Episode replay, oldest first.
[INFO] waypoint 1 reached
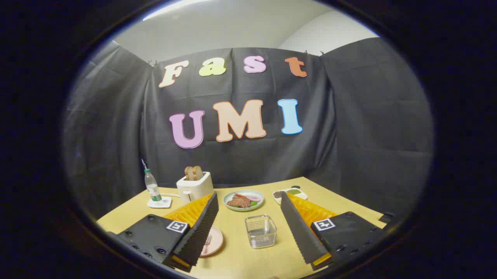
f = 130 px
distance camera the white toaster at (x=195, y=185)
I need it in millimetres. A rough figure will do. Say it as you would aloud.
Four hundred sixty-six millimetres
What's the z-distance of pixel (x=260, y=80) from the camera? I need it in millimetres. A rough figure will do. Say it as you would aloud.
Eight hundred ninety-two millimetres
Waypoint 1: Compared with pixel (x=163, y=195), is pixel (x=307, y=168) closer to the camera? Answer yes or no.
No
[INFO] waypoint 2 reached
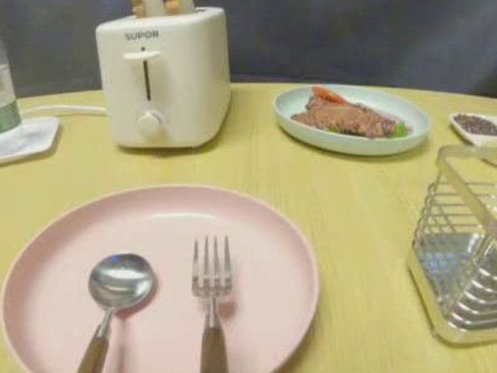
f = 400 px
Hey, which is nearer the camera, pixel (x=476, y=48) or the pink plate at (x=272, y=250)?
The pink plate at (x=272, y=250)
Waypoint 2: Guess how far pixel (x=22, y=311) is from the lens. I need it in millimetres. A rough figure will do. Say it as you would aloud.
Two hundred twenty-three millimetres
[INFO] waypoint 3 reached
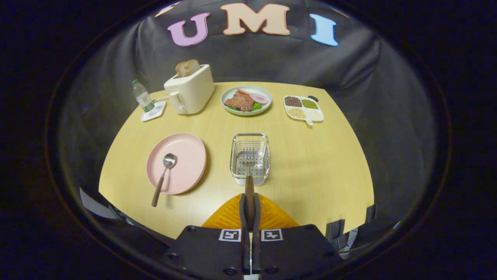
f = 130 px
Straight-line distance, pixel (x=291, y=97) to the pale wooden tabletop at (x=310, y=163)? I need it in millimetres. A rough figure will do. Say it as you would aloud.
Three hundred forty-four millimetres
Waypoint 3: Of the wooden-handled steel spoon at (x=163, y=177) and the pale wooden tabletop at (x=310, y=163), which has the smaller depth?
The wooden-handled steel spoon
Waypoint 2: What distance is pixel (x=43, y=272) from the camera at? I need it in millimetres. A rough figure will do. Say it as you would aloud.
Two hundred sixty-three millimetres
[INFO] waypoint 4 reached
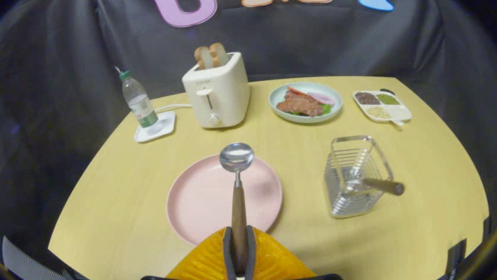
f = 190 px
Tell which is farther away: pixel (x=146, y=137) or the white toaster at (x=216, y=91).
Pixel (x=146, y=137)
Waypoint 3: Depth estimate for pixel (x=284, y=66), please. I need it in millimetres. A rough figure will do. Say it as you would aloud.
Five hundred ninety millimetres
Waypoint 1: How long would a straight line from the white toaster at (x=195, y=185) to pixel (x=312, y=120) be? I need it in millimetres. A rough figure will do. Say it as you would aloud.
Nine hundred ten millimetres
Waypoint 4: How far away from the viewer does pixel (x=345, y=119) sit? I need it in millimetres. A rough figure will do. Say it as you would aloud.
Four hundred seventy-one millimetres
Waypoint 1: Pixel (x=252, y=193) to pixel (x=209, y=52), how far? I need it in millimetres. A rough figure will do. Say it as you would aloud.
One thousand three hundred ninety-two millimetres
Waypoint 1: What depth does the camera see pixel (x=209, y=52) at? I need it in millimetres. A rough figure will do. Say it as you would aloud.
Eight hundred forty-six millimetres
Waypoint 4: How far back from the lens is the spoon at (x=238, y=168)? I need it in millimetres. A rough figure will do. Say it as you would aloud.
Two hundred twenty-seven millimetres
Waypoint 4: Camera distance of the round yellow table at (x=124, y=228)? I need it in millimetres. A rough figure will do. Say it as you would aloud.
Two hundred ninety-five millimetres
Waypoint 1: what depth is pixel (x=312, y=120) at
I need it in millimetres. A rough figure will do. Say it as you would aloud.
Eight hundred eighty millimetres
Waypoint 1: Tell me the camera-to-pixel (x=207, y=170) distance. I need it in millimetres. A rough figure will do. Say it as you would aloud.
Nine hundred millimetres
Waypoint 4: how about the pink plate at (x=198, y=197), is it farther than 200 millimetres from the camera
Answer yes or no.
Yes
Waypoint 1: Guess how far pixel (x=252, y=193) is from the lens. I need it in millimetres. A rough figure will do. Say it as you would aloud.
Six hundred fifty-eight millimetres
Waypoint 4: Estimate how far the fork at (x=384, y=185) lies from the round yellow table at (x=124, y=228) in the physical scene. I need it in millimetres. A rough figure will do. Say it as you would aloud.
Four hundred thirty-five millimetres
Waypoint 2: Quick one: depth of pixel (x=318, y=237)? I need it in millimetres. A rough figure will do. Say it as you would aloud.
Three hundred twenty-five millimetres
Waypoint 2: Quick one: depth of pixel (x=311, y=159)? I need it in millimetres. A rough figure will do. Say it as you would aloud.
Four hundred fifty-six millimetres
